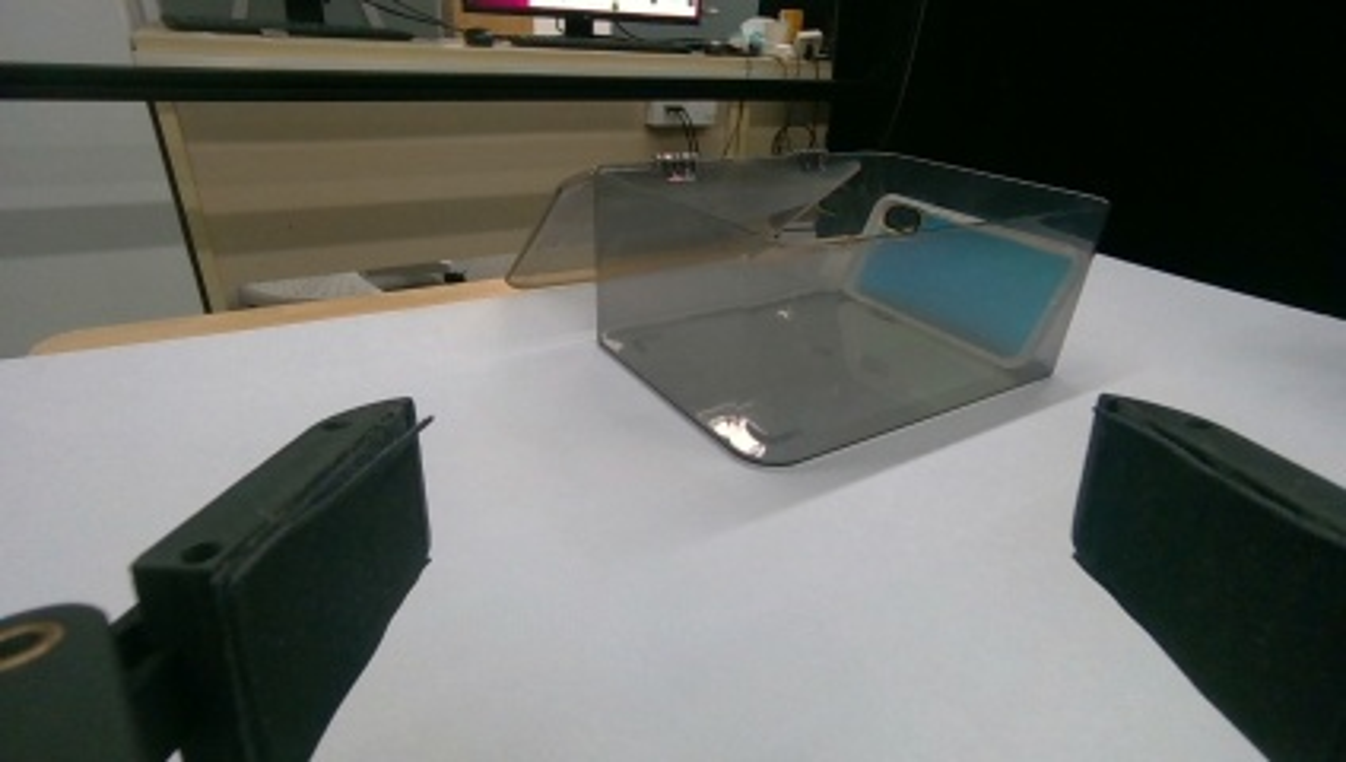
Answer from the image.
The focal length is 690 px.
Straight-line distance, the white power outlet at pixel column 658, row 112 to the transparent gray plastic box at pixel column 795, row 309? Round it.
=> 144 cm
